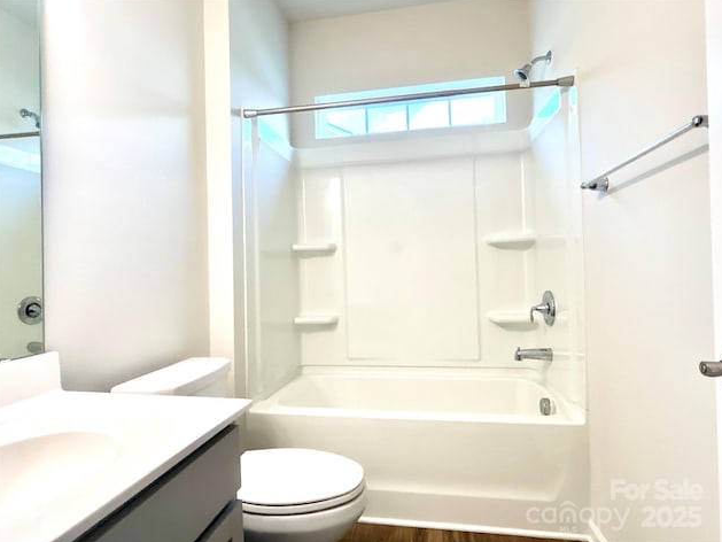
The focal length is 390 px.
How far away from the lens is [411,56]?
8.31 feet

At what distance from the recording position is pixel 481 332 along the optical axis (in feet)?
7.81

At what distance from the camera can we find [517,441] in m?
1.59

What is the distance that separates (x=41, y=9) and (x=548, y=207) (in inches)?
83.0

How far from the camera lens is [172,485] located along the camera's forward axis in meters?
0.66

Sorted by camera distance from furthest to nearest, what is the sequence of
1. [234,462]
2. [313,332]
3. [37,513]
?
1. [313,332]
2. [234,462]
3. [37,513]

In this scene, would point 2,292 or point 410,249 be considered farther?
point 410,249

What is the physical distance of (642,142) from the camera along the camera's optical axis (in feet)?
3.78

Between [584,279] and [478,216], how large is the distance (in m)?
0.89

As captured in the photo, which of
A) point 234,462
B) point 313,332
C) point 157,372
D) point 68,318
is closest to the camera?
point 234,462

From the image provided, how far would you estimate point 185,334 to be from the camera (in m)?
1.61

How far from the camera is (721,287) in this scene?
0.62m

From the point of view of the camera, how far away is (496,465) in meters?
1.61

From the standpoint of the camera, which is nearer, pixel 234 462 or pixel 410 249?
pixel 234 462

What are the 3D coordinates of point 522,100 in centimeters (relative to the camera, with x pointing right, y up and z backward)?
(98, 103, -239)

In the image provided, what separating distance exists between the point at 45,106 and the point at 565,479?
2169 millimetres

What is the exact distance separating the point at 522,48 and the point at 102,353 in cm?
266

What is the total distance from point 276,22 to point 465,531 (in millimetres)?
2867

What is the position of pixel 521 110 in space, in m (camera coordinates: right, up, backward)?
(0.97, 0.97, -2.39)

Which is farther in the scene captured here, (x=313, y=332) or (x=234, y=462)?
(x=313, y=332)

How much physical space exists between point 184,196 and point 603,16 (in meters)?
1.70

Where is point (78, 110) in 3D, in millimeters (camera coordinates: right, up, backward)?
(-829, 470, -1161)

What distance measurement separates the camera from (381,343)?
2502 millimetres
